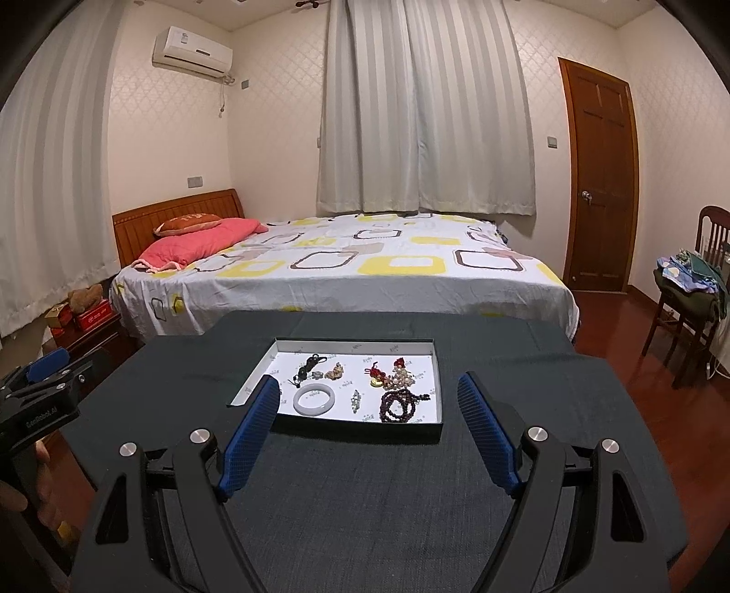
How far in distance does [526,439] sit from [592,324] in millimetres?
2059

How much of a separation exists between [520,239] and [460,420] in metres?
1.998

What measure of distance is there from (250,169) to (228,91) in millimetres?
911

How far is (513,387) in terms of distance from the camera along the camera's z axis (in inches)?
16.50

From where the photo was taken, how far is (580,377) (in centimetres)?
40.1

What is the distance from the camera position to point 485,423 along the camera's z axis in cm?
8.6

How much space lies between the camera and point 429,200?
1.918 meters

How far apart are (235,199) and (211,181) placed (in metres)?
0.321

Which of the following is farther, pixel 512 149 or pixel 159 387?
pixel 512 149

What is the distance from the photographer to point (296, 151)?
2007mm

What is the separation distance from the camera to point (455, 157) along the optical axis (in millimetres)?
1717

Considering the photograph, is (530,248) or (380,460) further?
(530,248)

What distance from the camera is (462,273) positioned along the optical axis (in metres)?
0.733

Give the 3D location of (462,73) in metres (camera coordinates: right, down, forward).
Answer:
(0.681, -1.686, 1.420)

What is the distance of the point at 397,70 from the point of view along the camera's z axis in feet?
4.925

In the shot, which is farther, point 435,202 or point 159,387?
point 435,202

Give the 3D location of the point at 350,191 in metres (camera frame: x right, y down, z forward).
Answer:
(-0.136, -0.875, 2.011)
